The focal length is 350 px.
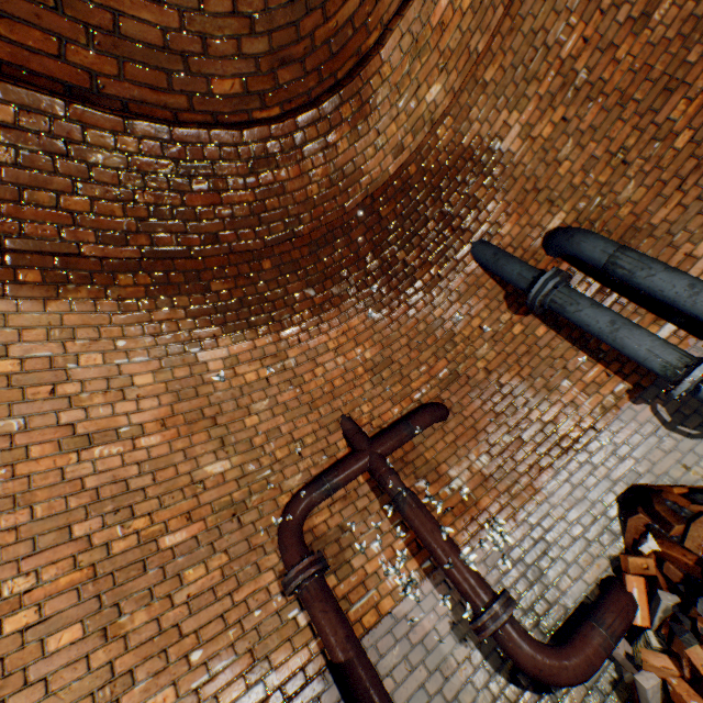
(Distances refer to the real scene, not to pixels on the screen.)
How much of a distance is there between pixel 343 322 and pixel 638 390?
296 cm

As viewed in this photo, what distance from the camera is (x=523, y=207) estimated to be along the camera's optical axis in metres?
3.73

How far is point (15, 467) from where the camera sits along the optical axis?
218 cm

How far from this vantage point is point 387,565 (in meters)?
3.00

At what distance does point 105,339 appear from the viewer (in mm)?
2471

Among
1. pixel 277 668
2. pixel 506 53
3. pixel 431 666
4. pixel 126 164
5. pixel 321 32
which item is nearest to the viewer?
pixel 126 164

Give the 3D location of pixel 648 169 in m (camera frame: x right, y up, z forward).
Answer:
(2.90, 1.77, 3.43)

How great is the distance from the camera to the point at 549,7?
9.75 ft

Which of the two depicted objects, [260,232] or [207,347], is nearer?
[260,232]

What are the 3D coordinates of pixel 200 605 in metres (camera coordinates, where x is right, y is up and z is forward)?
(-1.05, -1.77, 2.44)

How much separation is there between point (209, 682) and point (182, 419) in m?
1.72

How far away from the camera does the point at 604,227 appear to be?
11.9ft

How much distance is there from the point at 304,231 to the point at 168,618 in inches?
117

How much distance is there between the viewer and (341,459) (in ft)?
11.3

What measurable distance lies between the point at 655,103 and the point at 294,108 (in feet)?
11.1

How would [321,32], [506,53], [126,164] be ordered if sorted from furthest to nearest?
[506,53] > [321,32] > [126,164]

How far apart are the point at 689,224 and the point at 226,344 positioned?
445cm

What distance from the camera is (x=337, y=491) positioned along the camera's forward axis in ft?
10.8

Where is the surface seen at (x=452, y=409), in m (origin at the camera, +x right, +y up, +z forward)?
(1.10, -0.63, 3.84)

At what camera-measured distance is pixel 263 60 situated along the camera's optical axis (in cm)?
210

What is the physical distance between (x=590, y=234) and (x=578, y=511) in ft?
8.40

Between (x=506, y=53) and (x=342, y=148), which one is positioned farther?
(x=506, y=53)

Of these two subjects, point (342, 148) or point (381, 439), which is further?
point (381, 439)
